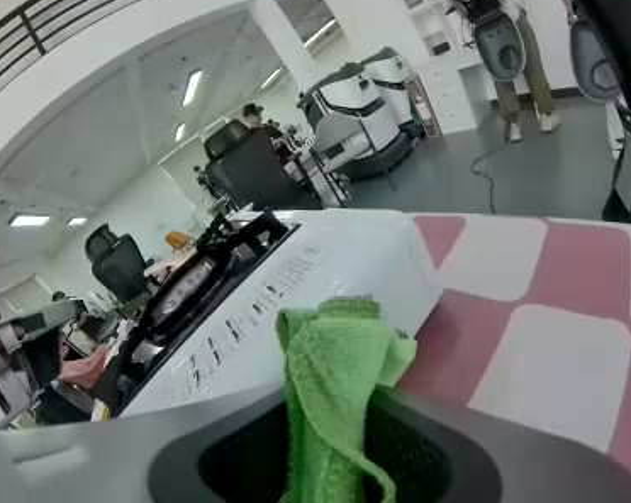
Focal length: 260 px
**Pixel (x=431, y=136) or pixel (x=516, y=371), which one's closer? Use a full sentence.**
Out of pixel (x=516, y=371) and pixel (x=431, y=136), closest to the camera is pixel (x=516, y=371).

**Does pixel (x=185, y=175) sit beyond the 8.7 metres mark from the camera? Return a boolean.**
false

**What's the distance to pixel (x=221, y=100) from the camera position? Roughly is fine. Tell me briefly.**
Pixel (x=221, y=100) sits 4.8 metres from the camera.

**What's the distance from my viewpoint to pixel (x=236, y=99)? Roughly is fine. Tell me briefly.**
The photo places pixel (x=236, y=99) at a depth of 4.8 metres.

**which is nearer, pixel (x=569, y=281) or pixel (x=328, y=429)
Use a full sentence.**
Of pixel (x=569, y=281) and pixel (x=328, y=429), the one in front from the camera's view is pixel (x=328, y=429).

